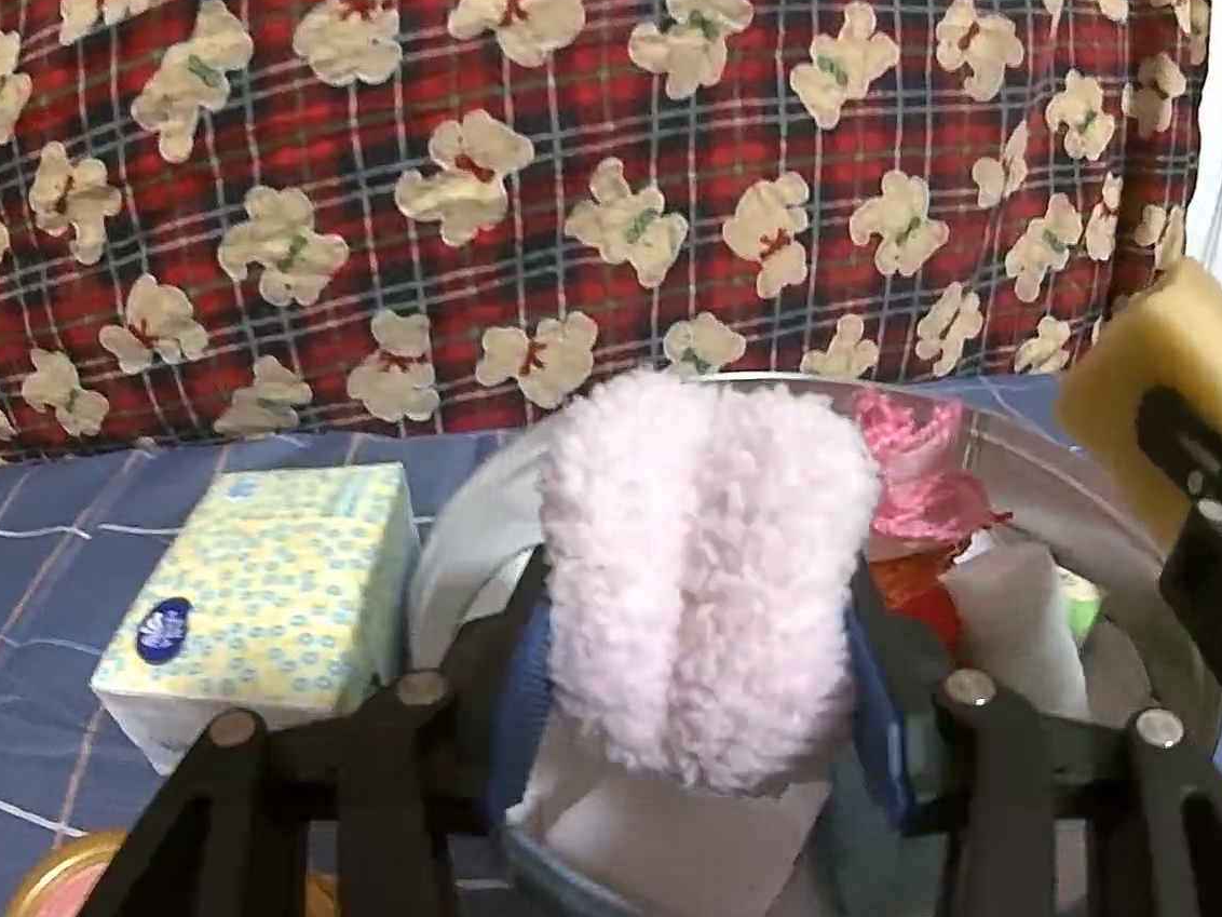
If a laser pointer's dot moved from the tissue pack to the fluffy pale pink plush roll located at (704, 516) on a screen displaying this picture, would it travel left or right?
Right.
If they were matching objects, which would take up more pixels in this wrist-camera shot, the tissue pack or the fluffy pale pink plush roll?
The fluffy pale pink plush roll.
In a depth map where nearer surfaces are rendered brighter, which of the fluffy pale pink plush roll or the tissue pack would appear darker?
The tissue pack.
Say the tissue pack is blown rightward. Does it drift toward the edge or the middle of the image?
The middle.
